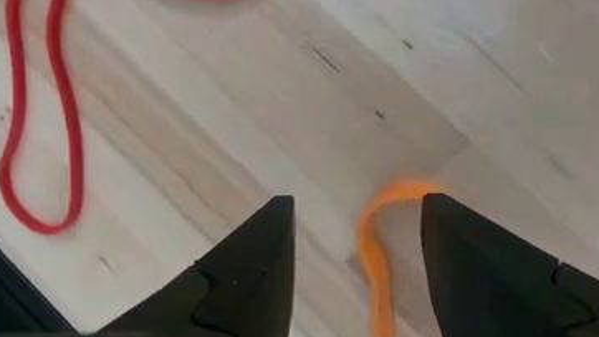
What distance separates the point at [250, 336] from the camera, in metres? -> Depth: 0.065 metres.
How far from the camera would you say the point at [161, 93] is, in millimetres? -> I'd estimate 142 millimetres.
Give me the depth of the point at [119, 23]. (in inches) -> Its depth is about 5.5 inches.
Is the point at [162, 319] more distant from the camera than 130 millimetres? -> no
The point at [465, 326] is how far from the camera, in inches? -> Close to 3.4 inches.
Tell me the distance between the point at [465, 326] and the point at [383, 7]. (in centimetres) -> The distance is about 6.4 centimetres.
